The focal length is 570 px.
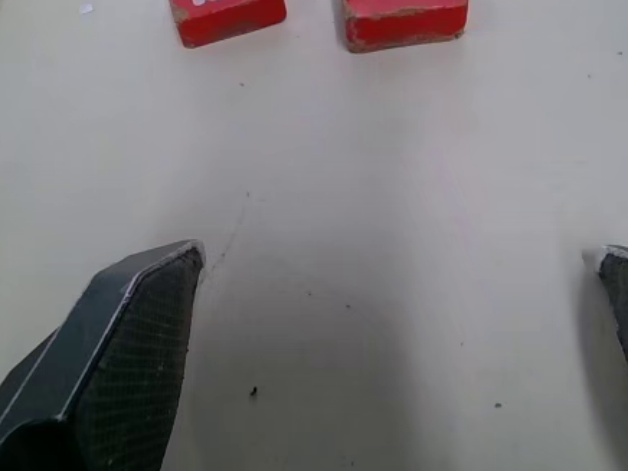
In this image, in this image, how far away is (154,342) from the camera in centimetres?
7.8

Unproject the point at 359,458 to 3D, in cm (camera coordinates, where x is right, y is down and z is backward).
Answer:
(0.7, 3.6, -9.2)

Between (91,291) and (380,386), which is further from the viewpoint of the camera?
(380,386)

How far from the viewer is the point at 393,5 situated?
0.133 metres

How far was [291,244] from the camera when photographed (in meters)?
0.115

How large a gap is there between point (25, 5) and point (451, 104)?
0.133 meters

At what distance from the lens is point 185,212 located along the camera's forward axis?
0.121 meters

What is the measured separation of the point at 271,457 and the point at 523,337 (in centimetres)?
4.8

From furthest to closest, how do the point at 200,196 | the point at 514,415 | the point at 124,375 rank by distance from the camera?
the point at 200,196, the point at 514,415, the point at 124,375

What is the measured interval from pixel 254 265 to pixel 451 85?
2.50 inches

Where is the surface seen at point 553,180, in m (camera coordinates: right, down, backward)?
(0.049, -0.011, -0.117)

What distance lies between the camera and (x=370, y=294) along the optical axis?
107 millimetres

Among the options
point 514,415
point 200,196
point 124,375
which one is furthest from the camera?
point 200,196

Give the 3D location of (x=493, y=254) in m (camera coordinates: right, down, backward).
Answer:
(0.034, 0.004, -0.109)

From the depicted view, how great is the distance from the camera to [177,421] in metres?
0.097

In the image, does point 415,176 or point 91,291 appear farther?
point 415,176

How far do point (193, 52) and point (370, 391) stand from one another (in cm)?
10.0

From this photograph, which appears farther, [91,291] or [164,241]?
[164,241]

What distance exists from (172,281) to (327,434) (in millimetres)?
36

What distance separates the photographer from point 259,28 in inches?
5.91

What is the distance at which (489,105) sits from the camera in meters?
0.129

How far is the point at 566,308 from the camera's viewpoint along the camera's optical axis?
0.335 ft
